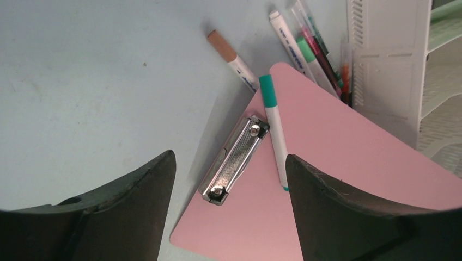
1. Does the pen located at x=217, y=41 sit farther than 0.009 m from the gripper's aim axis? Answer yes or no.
Yes
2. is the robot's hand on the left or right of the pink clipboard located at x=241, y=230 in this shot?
Left
